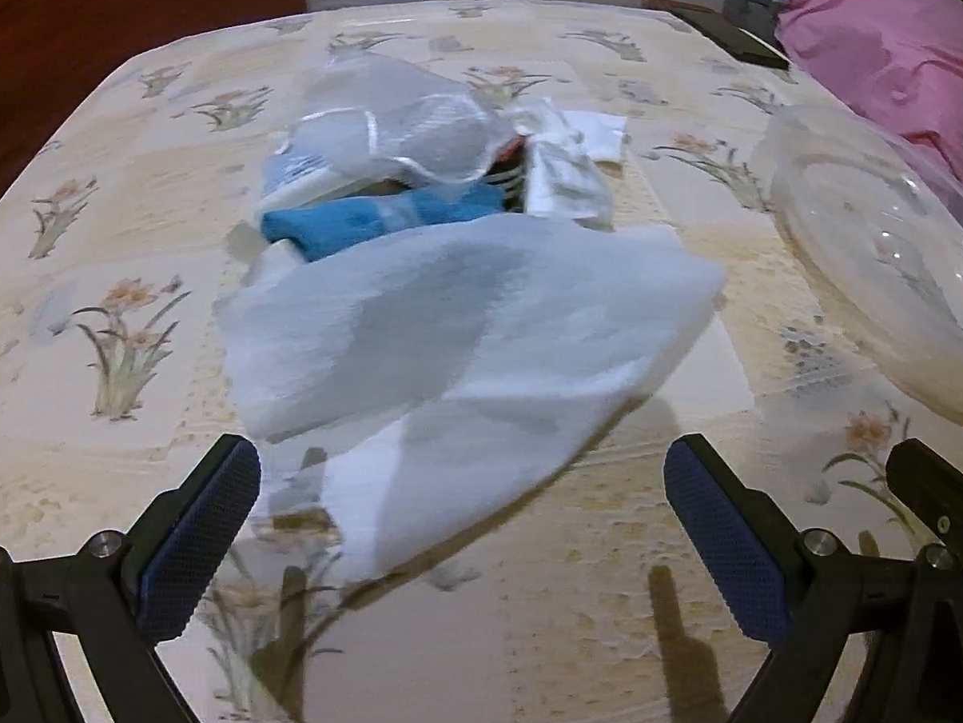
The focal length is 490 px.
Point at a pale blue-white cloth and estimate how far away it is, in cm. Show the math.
Location: (462, 325)
Endpoints: (406, 230), (560, 470)
Apparent size = √((560 - 406)² + (470 - 230)²) = 285 px
Physical size ≈ 9.1 cm
Depth = focal length · physical size / apparent size = 490 · 9.1 / 285 = 15.6 cm
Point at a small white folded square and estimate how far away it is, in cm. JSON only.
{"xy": [598, 133], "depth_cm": 26.9}
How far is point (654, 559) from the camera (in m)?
0.13
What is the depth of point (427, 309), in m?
0.15
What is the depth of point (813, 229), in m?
0.23
